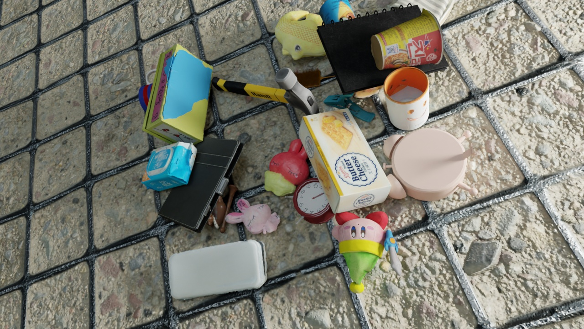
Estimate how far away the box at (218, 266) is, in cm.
82.6
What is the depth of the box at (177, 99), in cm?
99.4
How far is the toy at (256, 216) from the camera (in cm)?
85.1
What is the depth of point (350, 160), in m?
0.781
